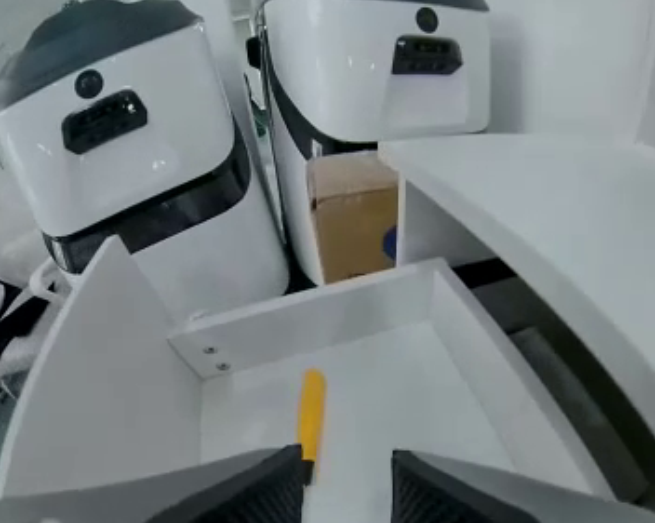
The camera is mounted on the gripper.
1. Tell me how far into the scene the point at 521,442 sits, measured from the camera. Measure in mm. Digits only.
164
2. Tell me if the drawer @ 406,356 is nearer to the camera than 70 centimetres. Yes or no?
yes
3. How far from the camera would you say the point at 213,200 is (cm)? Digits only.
61.6
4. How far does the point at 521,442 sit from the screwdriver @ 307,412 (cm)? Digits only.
19.7
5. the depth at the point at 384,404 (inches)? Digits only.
9.6
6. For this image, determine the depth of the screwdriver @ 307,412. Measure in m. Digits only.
0.248
